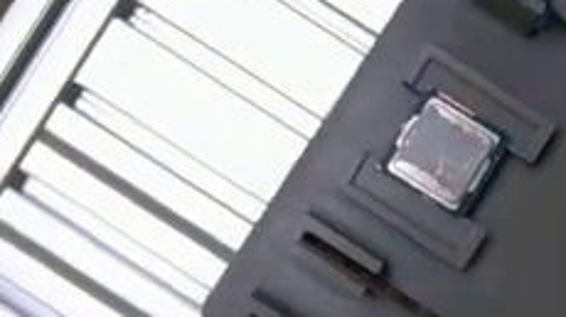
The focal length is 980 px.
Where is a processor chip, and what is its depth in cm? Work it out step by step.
Location: (444, 153)
Edge pixels: (405, 127), (486, 178)
Size in pixels = √((486 − 405)² + (178 − 127)²) = 96 px
Physical size ≈ 3.5 cm
Distance from the camera = focal length × physical size ÷ size in pixels = 980 × 3.5 ÷ 96 = 35.7 cm
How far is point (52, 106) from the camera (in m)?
0.378
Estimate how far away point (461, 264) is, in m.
0.363
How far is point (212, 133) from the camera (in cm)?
37.7
